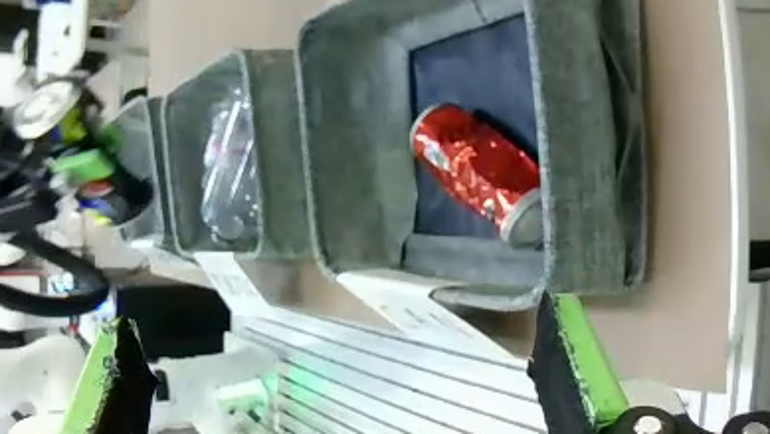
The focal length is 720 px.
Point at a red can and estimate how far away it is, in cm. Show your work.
Location: (472, 159)
Edge pixels: (459, 201), (511, 142)
Apparent span = √((511 - 459)² + (201 - 142)²) = 79 px
Real span ≈ 5.7 cm
Depth = focal length · real span / apparent span = 720 · 5.7 / 79 = 51.9 cm
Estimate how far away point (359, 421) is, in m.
0.94
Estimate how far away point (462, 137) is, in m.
0.52
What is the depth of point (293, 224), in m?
0.73
